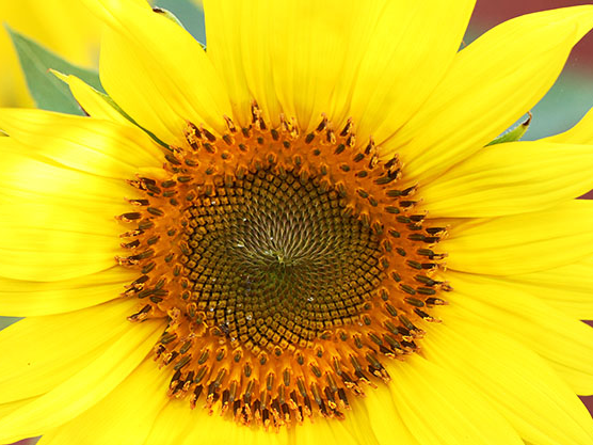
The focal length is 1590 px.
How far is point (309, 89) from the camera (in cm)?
32.6
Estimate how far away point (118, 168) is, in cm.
32.6
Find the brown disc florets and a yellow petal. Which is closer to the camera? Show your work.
Brown disc florets: pixel (279, 268), depth ≈ 36.6 cm
Yellow petal: pixel (19, 170), depth ≈ 31.2 cm
Depths: 31.2 < 36.6
Answer: yellow petal
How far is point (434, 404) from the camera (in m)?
0.334
